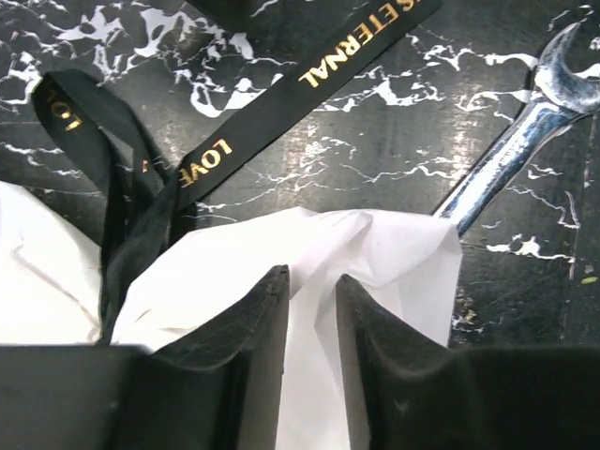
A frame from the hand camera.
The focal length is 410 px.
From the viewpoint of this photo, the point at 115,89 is 9.4 in away.
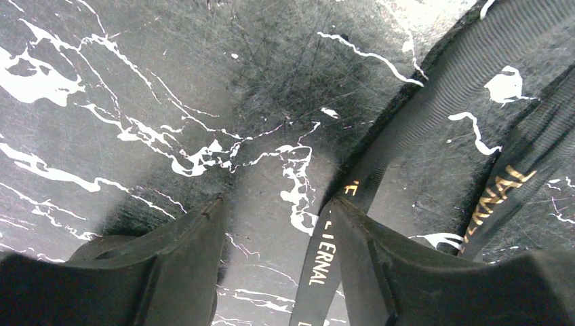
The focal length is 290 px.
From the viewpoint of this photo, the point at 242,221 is 6.5 in away.
